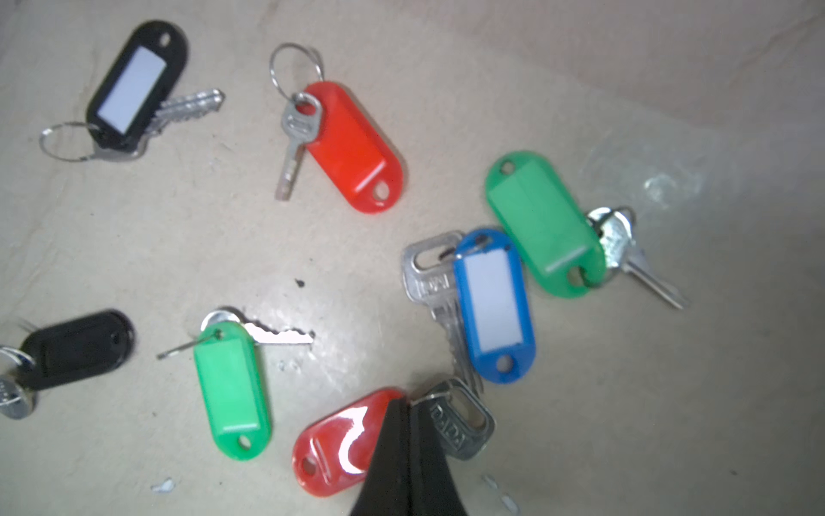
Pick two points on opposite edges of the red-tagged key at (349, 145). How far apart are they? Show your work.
Physical span ≈ 2.2 cm
Opposite edges: (322, 167), (373, 127)
Span in pixels = √((373 - 322)² + (167 - 127)²) = 65 px
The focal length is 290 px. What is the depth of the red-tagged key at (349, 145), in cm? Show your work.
Distance from the camera = focal length × physical span / span in pixels = 290 × 2.2 / 65 = 9.8 cm
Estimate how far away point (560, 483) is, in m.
0.099
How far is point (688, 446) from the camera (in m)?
0.095
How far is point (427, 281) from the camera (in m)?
0.102
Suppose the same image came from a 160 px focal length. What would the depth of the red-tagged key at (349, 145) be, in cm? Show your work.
Distance from the camera = focal length × physical span / span in pixels = 160 × 2.2 / 65 = 5.4 cm
